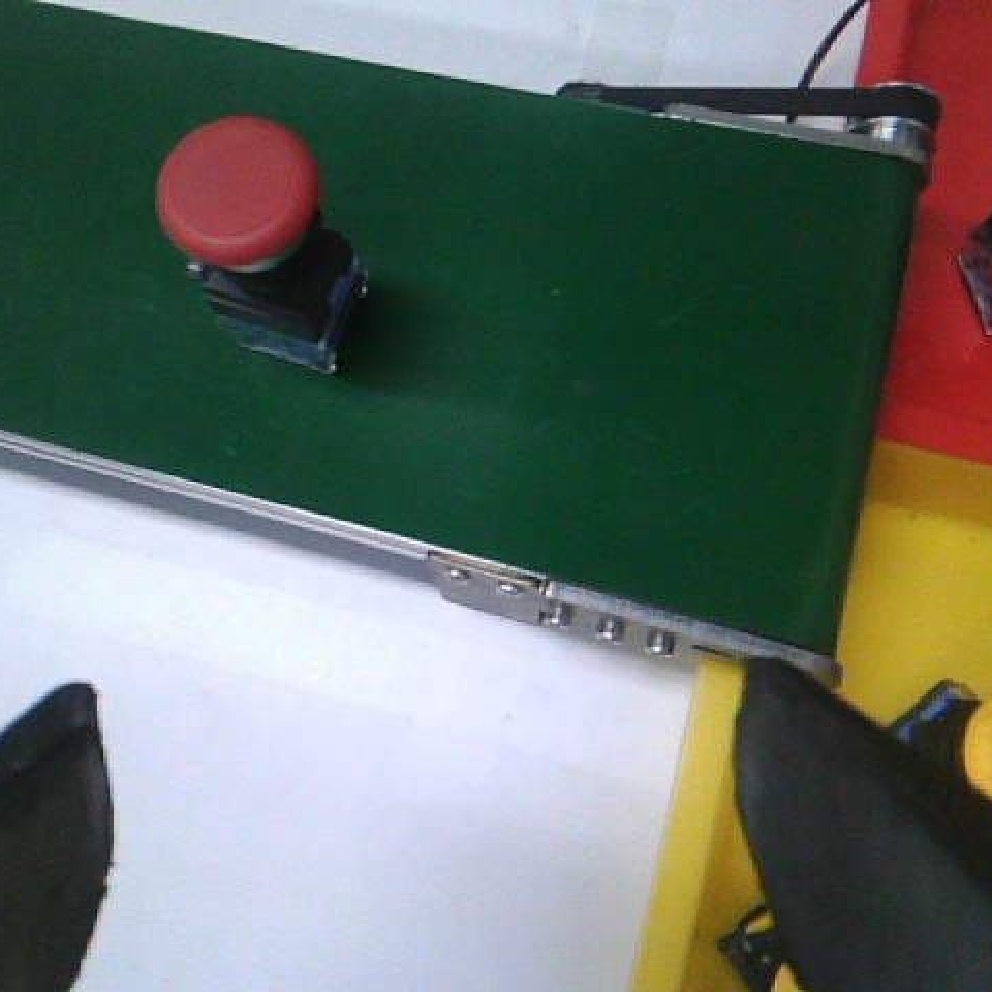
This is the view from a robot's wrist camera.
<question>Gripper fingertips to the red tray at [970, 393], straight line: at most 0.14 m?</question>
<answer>no</answer>
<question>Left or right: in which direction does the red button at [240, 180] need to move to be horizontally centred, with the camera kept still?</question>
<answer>right</answer>
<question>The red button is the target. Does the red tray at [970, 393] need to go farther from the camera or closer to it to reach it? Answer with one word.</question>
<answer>closer</answer>
